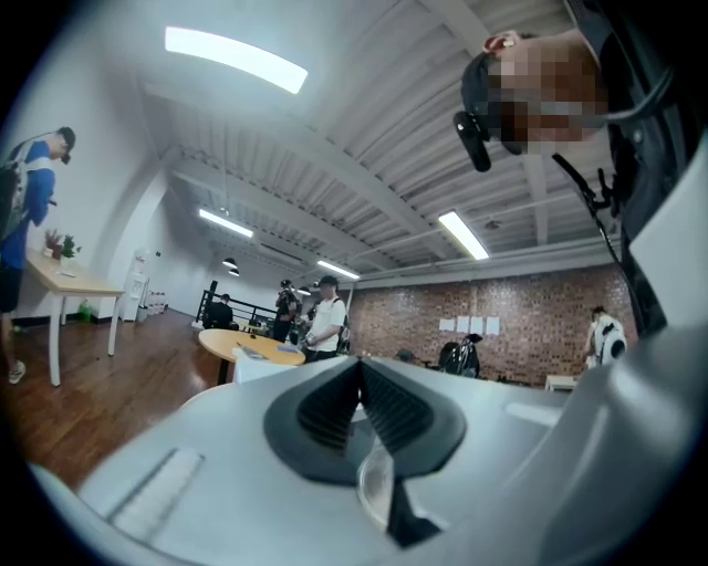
Give me the range from the camera to the spot at pixel (199, 255). In meters, please. 3.6
Give me the range from the camera to the spot at pixel (247, 264). In meters, please. 4.3
Give me the range from the camera to the spot at pixel (433, 134). In meters, please. 1.2
Give me the range from the camera to the spot at pixel (379, 224). In meters, please. 2.9
Give me the range from the camera to the spot at pixel (420, 249). In meters, please. 3.4
Give me the range from the camera to the spot at pixel (204, 300). In meters, please. 3.2
1.1 m: is the spot at pixel (373, 176) farther than that from the camera? Return a boolean. true
Please compute the straight-line distance between the spot at pixel (204, 300) and the spot at pixel (420, 249). In meters, please. 5.2
